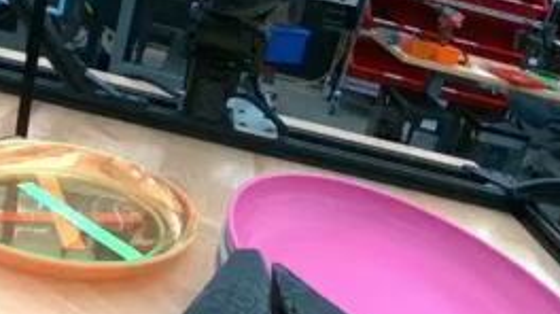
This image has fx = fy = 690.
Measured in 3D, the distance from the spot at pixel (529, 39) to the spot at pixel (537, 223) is 304.0 cm.
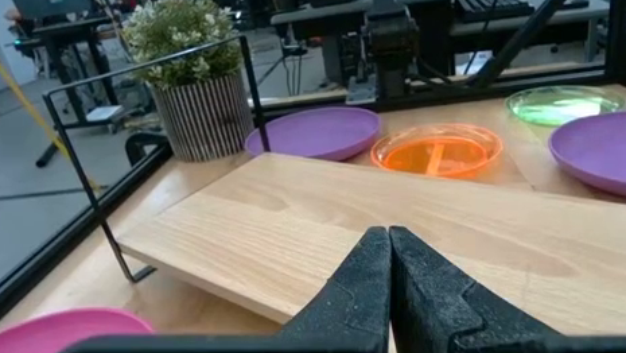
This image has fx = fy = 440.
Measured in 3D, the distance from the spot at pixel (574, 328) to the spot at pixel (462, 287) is 18.5 cm.
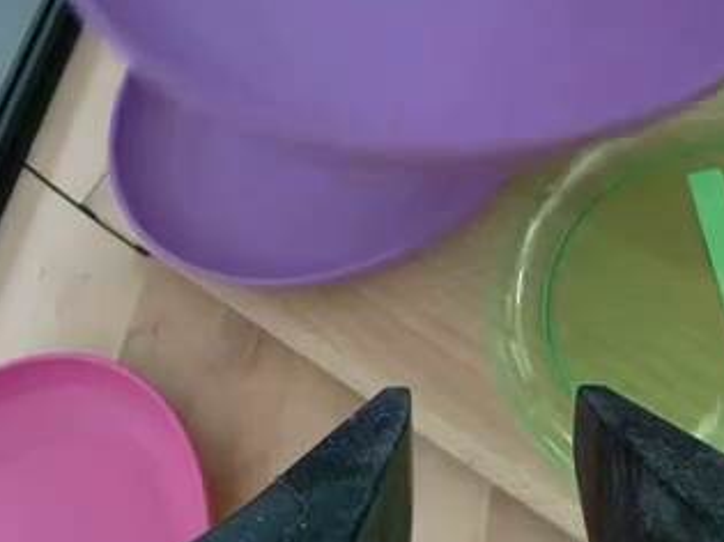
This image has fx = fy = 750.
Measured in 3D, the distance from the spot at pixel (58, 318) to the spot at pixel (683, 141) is 30.9 cm.
